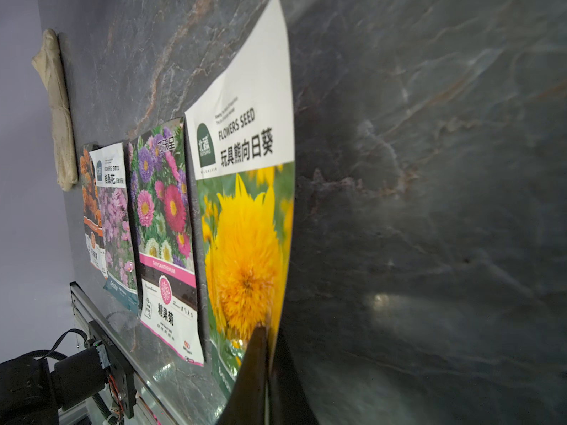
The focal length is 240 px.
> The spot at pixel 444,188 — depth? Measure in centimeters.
7.6 centimeters.
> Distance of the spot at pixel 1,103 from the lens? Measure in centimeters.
44.4 centimeters.
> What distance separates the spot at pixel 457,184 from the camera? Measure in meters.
0.074 meters.
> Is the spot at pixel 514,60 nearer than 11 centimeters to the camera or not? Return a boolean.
True
